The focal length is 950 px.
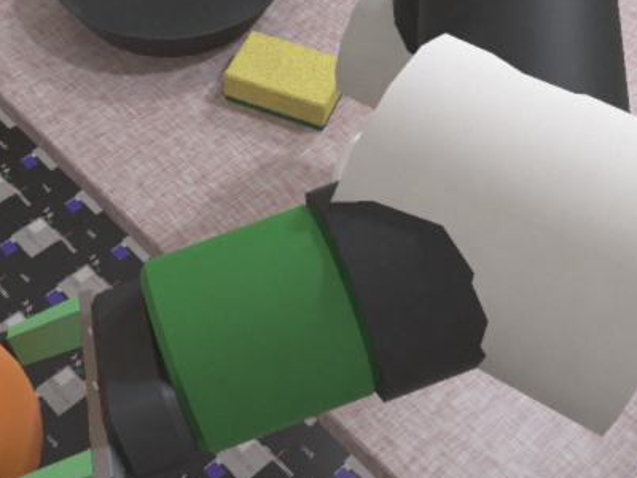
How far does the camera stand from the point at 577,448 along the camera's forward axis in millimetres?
684

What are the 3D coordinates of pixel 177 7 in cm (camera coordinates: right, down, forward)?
(-13.7, -22.6, 92.6)

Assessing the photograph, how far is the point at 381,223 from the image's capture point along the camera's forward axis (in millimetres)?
311

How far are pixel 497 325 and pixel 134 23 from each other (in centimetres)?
68.5

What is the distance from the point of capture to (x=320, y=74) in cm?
84.1

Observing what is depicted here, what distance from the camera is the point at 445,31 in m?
0.365

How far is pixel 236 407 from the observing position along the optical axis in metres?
0.307

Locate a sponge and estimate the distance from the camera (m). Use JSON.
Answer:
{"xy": [284, 80], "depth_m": 0.834}

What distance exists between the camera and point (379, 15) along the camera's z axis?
62.8cm

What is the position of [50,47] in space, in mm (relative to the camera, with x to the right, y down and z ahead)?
(-254, -181, 892)

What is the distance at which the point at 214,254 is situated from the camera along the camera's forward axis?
318 millimetres

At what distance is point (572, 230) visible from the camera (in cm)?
29.6

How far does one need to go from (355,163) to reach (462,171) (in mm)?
35
